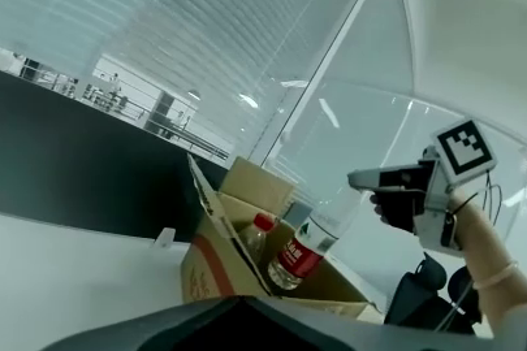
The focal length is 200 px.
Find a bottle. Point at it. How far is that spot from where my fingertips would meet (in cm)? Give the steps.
Where the fingertips would meet: at (252, 286), depth ~ 11.0 cm
Bottle: at (329, 220), depth ~ 25.6 cm
Forward = object depth - fingertip depth = 25.6 - 11.0 = 14.6 cm
Right of the fingertips ~ 11.8 cm
Down from the fingertips ~ -2.1 cm
Distance = sqrt(forward**2 + right**2 + down**2) = sqrt(14.6**2 + 11.8**2 + (-2.1)**2) = 18.9 cm
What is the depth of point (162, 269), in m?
0.406
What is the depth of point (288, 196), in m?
0.478
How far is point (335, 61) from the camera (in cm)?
59.5
